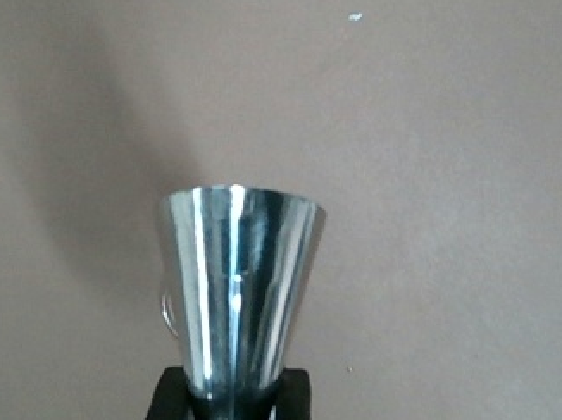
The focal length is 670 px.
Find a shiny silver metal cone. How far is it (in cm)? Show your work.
Pixel: (238, 243)
Edges: (193, 394), (248, 187)
Size in pixels = sqrt((248 - 193)^2 + (394 - 187)^2) = 214 px
Actual size ≈ 4.6 cm
Distance from the camera = focal length * actual size / size in pixels = 670 * 4.6 / 214 = 14.4 cm
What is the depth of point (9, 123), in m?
0.306
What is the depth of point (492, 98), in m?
0.313
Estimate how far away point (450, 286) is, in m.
0.347
